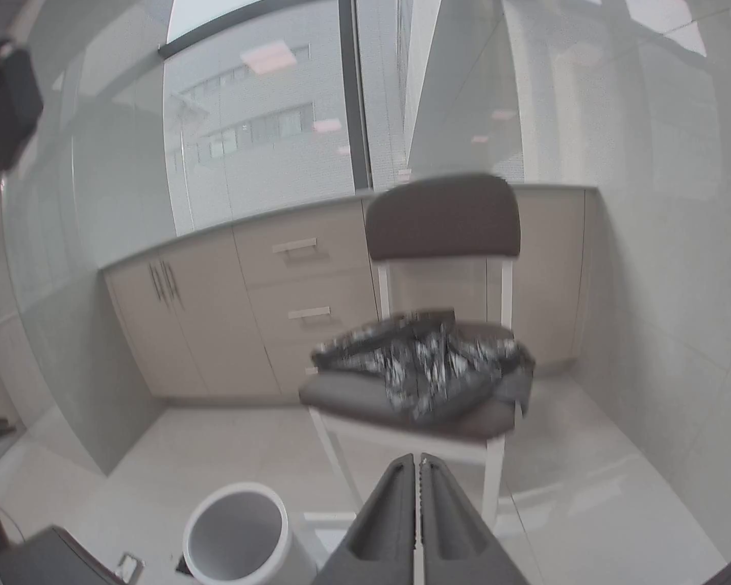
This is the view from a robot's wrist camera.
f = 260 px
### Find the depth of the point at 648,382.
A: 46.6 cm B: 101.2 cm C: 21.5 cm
A

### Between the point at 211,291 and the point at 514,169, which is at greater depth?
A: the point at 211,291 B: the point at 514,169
B

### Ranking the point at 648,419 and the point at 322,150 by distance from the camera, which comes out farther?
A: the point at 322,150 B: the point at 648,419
A

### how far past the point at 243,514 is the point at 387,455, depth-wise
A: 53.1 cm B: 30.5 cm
B

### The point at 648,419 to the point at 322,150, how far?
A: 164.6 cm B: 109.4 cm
A

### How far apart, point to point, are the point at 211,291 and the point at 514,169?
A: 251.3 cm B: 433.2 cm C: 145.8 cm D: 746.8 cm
C

